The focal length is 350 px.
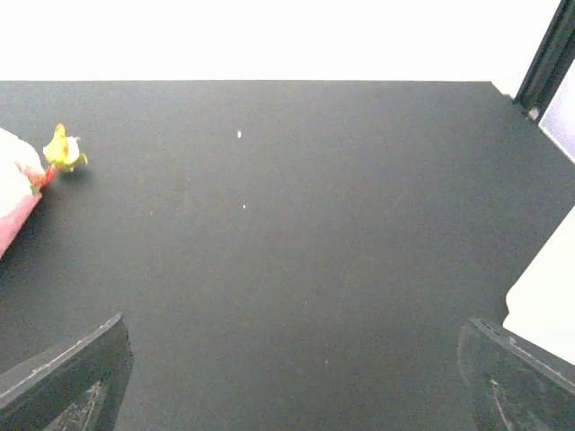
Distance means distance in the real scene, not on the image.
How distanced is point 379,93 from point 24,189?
1.231ft

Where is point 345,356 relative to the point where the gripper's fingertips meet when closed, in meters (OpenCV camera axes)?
(0.031, 0.043, 0.096)

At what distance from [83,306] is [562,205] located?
1.177 ft

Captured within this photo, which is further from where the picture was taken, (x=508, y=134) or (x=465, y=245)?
(x=508, y=134)

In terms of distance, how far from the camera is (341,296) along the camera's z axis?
0.720 feet

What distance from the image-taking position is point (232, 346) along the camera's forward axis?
0.197m

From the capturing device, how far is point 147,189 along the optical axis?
0.300 m

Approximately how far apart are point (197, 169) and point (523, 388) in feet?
0.956

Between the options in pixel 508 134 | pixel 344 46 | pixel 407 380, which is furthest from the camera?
pixel 344 46

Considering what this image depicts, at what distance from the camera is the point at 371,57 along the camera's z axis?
17.49 inches

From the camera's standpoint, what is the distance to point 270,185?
301 mm

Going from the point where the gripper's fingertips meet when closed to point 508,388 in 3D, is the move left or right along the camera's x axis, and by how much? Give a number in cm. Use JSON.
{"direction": "right", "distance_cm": 4.4}

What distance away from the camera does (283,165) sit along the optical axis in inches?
12.65

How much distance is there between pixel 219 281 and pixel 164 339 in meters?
0.048

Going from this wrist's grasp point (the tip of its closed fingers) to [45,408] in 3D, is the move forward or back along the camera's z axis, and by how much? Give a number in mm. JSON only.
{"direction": "back", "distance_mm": 32}

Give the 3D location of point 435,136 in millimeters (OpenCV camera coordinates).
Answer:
(154, -82, 356)

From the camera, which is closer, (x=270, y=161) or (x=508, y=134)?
(x=270, y=161)

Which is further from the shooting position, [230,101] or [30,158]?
[230,101]

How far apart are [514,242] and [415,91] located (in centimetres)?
25.3

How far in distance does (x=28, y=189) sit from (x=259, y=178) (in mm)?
176

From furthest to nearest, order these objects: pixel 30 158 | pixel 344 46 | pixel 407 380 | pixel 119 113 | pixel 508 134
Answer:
pixel 344 46 > pixel 119 113 > pixel 508 134 > pixel 30 158 > pixel 407 380

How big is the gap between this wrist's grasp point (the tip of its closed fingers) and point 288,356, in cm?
10.6

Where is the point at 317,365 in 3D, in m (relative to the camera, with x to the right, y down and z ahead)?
(0.018, 0.080, 0.188)

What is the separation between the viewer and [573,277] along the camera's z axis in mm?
160

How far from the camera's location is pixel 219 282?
22.9 cm

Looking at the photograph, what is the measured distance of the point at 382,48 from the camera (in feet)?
1.430

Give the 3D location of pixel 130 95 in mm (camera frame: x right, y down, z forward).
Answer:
(-191, -151, 436)
